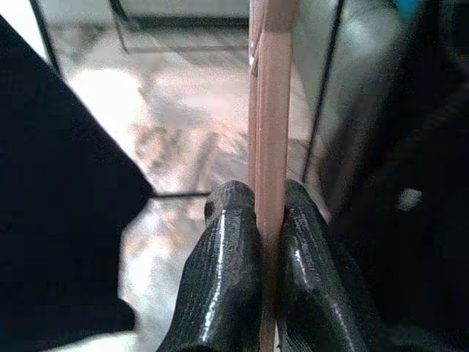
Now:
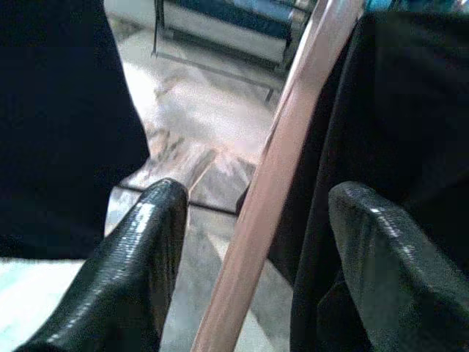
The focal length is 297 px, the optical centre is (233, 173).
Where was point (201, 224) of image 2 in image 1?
hidden
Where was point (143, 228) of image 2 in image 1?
on the gripper
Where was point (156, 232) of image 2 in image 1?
on the gripper
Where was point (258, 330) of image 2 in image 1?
hidden
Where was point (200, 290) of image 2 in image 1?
hidden
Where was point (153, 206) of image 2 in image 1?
on the gripper
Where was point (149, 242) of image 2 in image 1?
on the gripper
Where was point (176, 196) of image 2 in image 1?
on the gripper
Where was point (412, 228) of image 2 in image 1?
on the gripper
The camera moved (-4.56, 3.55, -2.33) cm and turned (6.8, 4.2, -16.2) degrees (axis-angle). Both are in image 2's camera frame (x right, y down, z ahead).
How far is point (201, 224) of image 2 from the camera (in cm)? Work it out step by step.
Match in image 1: hidden, so can't triangulate
Depth by eye ≈ 84.4 cm
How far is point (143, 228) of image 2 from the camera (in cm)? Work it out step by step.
Match in image 1: it moves with the camera, so can't triangulate
Depth by eye ≈ 6.7 cm
